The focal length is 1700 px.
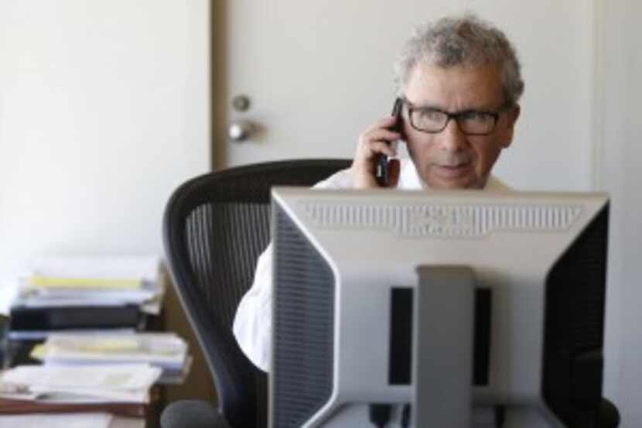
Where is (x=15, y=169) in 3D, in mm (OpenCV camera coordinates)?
(-783, -115, 4357)

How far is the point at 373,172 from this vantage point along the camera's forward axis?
2365mm

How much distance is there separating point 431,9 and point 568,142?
20.7 inches

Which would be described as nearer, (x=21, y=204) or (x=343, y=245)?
(x=343, y=245)

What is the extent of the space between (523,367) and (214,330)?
1166 mm

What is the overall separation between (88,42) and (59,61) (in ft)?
0.29

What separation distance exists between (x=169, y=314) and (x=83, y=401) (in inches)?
49.0

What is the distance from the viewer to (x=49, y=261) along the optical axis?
164 inches

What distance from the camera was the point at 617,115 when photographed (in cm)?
444

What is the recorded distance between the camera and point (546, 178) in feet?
15.2

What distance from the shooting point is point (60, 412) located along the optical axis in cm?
319

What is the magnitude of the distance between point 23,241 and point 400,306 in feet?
9.62

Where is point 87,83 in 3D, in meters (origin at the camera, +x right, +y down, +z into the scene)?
(-0.59, -0.33, 4.33)

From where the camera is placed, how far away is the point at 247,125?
4.43 metres

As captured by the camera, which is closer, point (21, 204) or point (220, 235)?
point (220, 235)

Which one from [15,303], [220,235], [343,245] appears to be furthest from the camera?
[15,303]

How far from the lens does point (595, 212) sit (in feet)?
5.29

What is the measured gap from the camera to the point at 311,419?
1.63 meters

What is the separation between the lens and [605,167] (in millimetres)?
4502

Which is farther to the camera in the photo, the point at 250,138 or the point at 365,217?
the point at 250,138

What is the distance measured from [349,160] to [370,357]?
1343 mm

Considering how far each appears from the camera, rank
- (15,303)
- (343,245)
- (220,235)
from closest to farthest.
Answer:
(343,245) < (220,235) < (15,303)

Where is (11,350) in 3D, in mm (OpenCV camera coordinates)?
(-706, 313, 3892)
